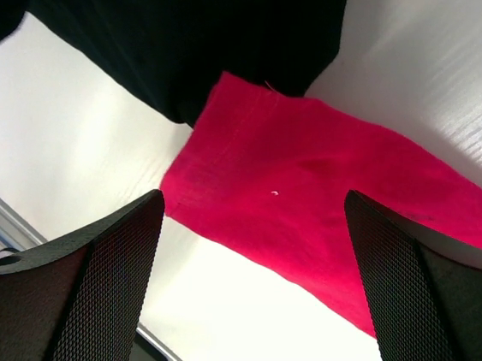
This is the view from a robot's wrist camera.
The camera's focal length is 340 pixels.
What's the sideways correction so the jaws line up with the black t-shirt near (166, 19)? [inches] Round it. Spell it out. One inch left
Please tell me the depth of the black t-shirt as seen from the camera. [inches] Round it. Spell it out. Four inches
